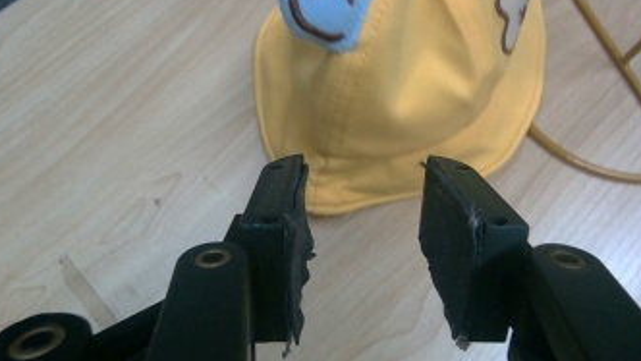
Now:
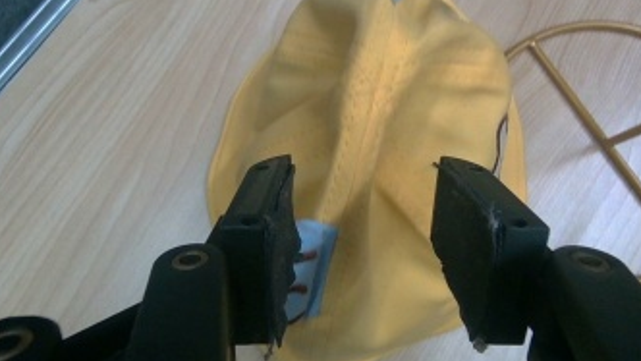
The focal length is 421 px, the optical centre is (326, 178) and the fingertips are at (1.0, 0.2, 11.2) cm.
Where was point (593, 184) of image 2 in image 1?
[606, 94]
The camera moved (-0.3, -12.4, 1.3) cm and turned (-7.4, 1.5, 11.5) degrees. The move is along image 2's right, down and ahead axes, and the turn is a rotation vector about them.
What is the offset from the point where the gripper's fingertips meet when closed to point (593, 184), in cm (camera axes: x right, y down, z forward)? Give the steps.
In image 1: (606, 94)
Lens distortion: small
Without the rotation = (606, 94) rotated by (7.4, -1.5, -11.5) degrees = (574, -18)
Parallax in y = -18 - 184 = -202 px
Pixels from centre = -18 - 178 = -196 px
Depth = (focal length * move down - pixels from centre * move ahead) / parallax = (421 * (-12.4) - (-196) * 1.3) / (-202) = (-5220.4 - (-254.8)) / (-202) = -4965.6 / (-202) = 24.6 cm
Right of the camera ~ 15.8 cm
Down from the camera ~ 0.4 cm
Offset = (right, down, depth) - fingertips = (15.8, 0.4, 24.6) - (1.0, 0.2, 11.2) = (14.8, 0.2, 13.4) cm
If I closed now, would that point be between the fingertips? no
